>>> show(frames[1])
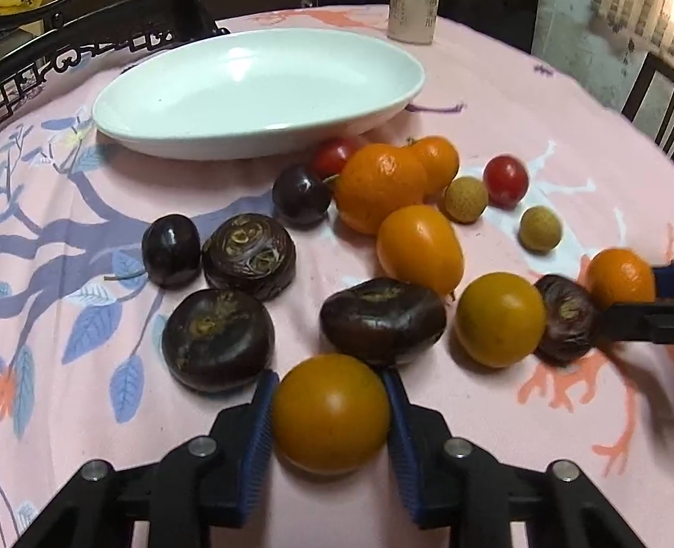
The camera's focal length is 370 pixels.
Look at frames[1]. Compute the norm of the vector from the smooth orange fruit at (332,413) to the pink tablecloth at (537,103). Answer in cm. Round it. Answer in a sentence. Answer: A straight line from the smooth orange fruit at (332,413) to the pink tablecloth at (537,103) would be 37 cm long.
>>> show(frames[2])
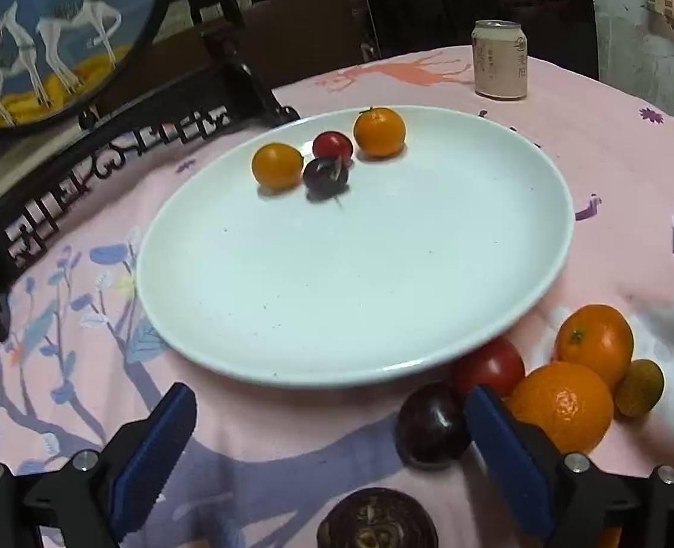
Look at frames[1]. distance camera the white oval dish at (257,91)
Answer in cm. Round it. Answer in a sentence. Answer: The camera sees the white oval dish at (257,91) at a depth of 27 cm.
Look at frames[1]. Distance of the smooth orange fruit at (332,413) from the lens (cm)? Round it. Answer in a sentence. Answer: The depth of the smooth orange fruit at (332,413) is 9 cm.
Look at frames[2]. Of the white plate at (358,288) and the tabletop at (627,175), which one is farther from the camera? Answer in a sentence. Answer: Between the tabletop at (627,175) and the white plate at (358,288), the more distant from the lens is the tabletop.
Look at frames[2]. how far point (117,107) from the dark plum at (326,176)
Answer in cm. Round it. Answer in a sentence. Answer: Between point (117,107) and the dark plum at (326,176), the distance is 99 cm.
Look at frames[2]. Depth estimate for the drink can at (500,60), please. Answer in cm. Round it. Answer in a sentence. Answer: The drink can at (500,60) sits 32 cm from the camera.
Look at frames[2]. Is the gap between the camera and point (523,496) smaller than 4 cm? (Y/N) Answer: N
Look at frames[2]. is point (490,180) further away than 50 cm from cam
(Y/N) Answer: N
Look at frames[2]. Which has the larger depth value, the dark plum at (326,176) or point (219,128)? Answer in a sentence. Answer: In terms of distance to the camera, between the dark plum at (326,176) and point (219,128) the larger belongs to point (219,128).
